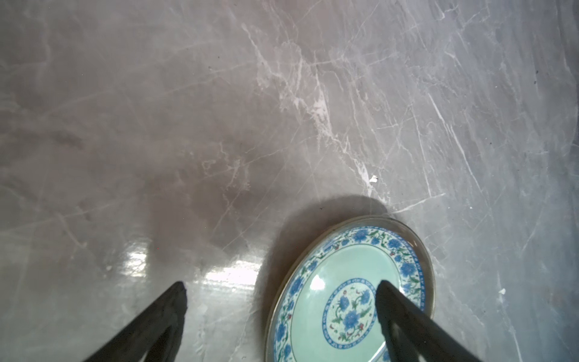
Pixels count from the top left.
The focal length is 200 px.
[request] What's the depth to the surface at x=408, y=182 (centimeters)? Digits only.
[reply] 17.9
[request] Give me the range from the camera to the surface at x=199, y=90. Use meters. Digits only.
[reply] 0.115
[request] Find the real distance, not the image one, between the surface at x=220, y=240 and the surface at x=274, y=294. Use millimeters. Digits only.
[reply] 54
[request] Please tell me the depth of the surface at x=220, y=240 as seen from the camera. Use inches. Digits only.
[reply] 4.9
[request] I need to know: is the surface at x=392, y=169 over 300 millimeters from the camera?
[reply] No
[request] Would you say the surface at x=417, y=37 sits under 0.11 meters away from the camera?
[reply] No
